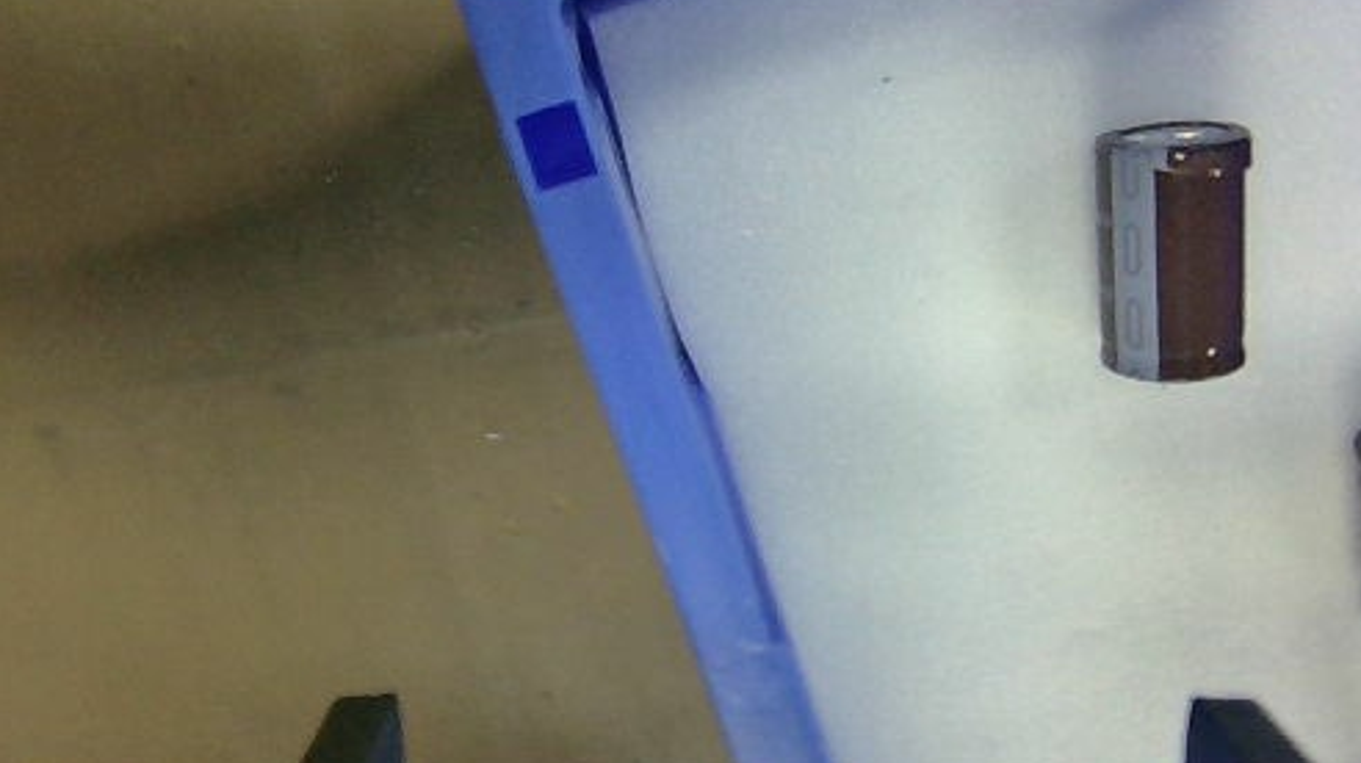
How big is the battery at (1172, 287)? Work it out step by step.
Physical span ≈ 5.5 cm
Edges: (1172, 123), (1172, 380)
Apparent span = 380 - 123 = 257 px
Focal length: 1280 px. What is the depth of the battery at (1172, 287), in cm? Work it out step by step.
Depth = focal length · physical span / apparent span = 1280 · 5.5 / 257 = 27.4 cm
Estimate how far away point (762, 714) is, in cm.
19.9
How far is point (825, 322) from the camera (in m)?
0.284
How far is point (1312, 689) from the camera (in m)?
0.329
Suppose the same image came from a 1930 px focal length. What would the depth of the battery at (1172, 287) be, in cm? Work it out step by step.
Depth = focal length · physical span / apparent span = 1930 · 5.5 / 257 = 41.3 cm
